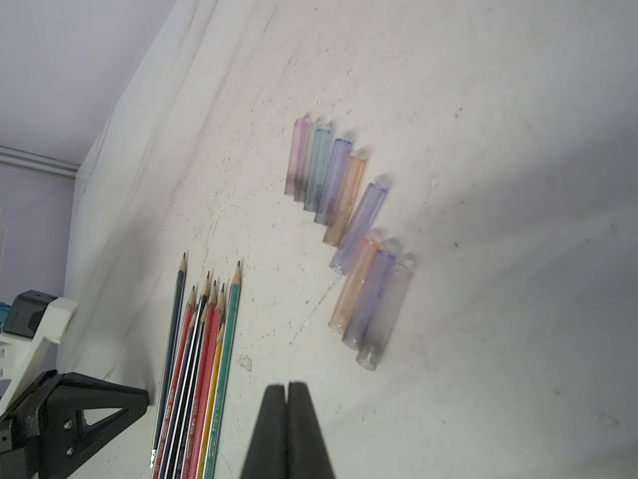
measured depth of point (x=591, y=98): 119 millimeters
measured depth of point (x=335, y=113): 194 millimeters
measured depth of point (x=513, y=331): 128 millimeters
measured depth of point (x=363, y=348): 159 millimeters
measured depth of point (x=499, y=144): 136 millimeters
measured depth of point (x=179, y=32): 380 millimeters
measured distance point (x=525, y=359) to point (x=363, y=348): 63 millimeters
